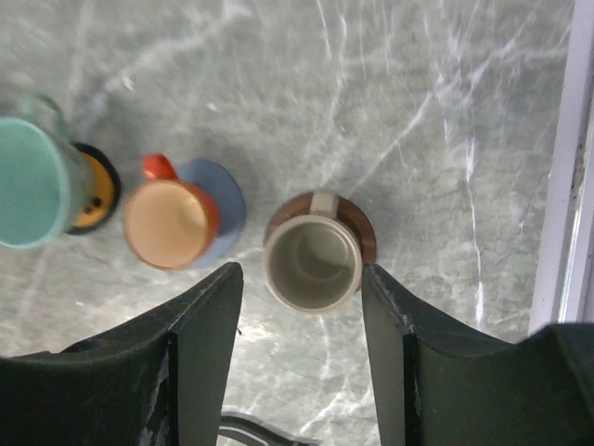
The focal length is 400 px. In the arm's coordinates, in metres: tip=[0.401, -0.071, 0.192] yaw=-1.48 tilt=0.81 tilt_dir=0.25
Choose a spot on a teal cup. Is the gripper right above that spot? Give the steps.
Teal cup: at (11, 182)
Spot straight below the gripper: (340, 236)
Error right in the picture: about -0.268 m
Error up in the picture: about 0.038 m
Picture right, in the arm's axes = (cos(yaw), sin(yaw)) = (cos(-1.48), sin(-1.48)) = (0.091, -0.996)
Picture up, in the arm's axes = (-sin(yaw), cos(yaw)) = (0.996, 0.091)
Move = error right * picture right + error up * picture up = -0.268 * (0.091, -0.996) + 0.038 * (0.996, 0.091) = (0.013, 0.270) m
Target = tip + move = (0.401, -0.071) + (0.013, 0.270) = (0.414, 0.199) m
Length of the move = sqrt(0.013^2 + 0.270^2) = 0.270 m
Lined up (within 0.02 m)? 0.270 >= 0.02, so no
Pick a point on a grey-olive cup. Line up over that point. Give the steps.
Grey-olive cup: at (313, 260)
Spot straight below the gripper: (340, 236)
Error right in the picture: about -0.026 m
Error up in the picture: about -0.024 m
Picture right, in the arm's axes = (cos(yaw), sin(yaw)) = (cos(-1.48), sin(-1.48)) = (0.091, -0.996)
Picture up, in the arm's axes = (-sin(yaw), cos(yaw)) = (0.996, 0.091)
Move = error right * picture right + error up * picture up = -0.026 * (0.091, -0.996) + (-0.024) * (0.996, 0.091) = (-0.026, 0.024) m
Target = tip + move = (0.401, -0.071) + (-0.026, 0.024) = (0.375, -0.047) m
Length of the move = sqrt((-0.026)^2 + 0.024^2) = 0.035 m
Lined up already (within 0.02 m)? 0.035 >= 0.02, so no
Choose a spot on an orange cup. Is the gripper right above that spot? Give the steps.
Orange cup: at (168, 223)
Spot straight below the gripper: (340, 236)
Error right in the picture: about -0.122 m
Error up in the picture: about 0.008 m
Picture right, in the arm's axes = (cos(yaw), sin(yaw)) = (cos(-1.48), sin(-1.48)) = (0.091, -0.996)
Picture up, in the arm's axes = (-sin(yaw), cos(yaw)) = (0.996, 0.091)
Move = error right * picture right + error up * picture up = -0.122 * (0.091, -0.996) + 0.008 * (0.996, 0.091) = (-0.003, 0.122) m
Target = tip + move = (0.401, -0.071) + (-0.003, 0.122) = (0.398, 0.051) m
Length of the move = sqrt((-0.003)^2 + 0.122^2) = 0.122 m
Lined up (within 0.02 m)? 0.122 >= 0.02, so no
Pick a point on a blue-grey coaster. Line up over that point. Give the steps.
Blue-grey coaster: at (228, 200)
Spot straight below the gripper: (340, 236)
Error right in the picture: about -0.098 m
Error up in the picture: about 0.024 m
Picture right, in the arm's axes = (cos(yaw), sin(yaw)) = (cos(-1.48), sin(-1.48)) = (0.091, -0.996)
Picture up, in the arm's axes = (-sin(yaw), cos(yaw)) = (0.996, 0.091)
Move = error right * picture right + error up * picture up = -0.098 * (0.091, -0.996) + 0.024 * (0.996, 0.091) = (0.015, 0.100) m
Target = tip + move = (0.401, -0.071) + (0.015, 0.100) = (0.416, 0.029) m
Length of the move = sqrt(0.015^2 + 0.100^2) = 0.101 m
Lined up already (within 0.02 m)? 0.101 >= 0.02, so no
